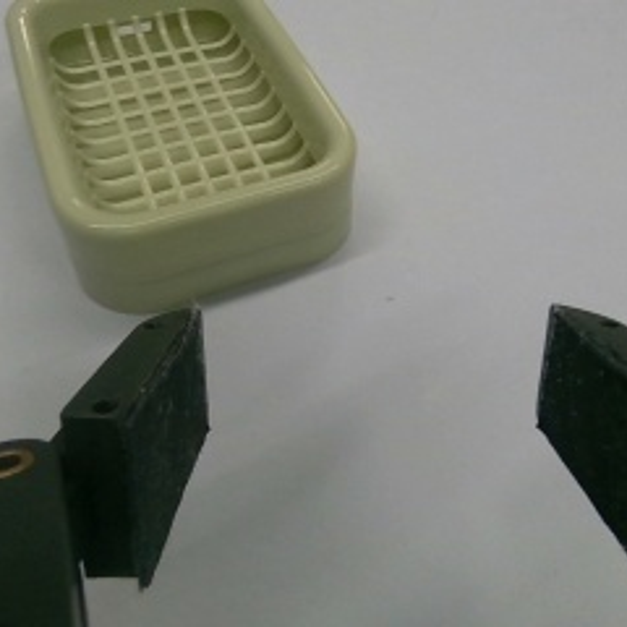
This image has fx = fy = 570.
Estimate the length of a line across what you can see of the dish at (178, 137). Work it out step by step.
True size ≈ 8.4 cm
Edges: (42, 169), (323, 89)
Apparent size = √((323 − 42)² + (169 − 89)²) = 292 px
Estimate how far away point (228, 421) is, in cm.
14.7
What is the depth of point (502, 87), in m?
0.23
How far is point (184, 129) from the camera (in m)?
0.18
